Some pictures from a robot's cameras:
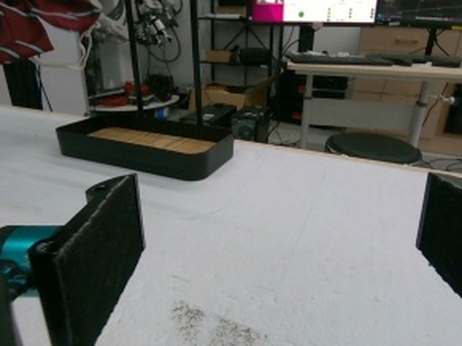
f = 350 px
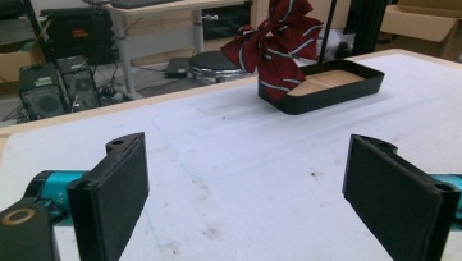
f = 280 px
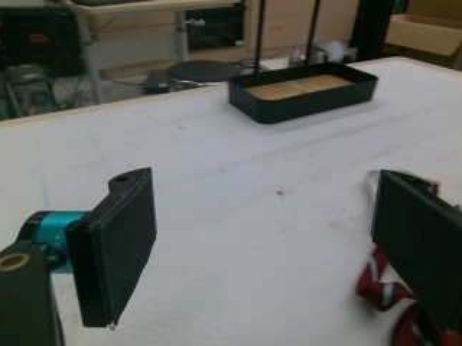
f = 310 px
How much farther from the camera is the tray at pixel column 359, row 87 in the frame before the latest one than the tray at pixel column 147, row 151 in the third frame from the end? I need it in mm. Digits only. 85
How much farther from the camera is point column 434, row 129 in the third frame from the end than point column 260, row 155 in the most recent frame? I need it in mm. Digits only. 1915
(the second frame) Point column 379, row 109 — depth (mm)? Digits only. 425
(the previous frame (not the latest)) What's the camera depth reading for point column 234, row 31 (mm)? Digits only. 2834
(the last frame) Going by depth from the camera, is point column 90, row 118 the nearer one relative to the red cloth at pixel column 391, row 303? no
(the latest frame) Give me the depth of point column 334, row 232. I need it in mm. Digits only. 225
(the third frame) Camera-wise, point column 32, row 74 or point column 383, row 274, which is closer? point column 383, row 274
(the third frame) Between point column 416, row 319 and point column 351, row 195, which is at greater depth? point column 351, row 195
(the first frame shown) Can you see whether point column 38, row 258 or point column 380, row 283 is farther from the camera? point column 380, row 283
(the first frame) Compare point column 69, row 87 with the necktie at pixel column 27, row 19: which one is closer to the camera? necktie at pixel column 27, row 19
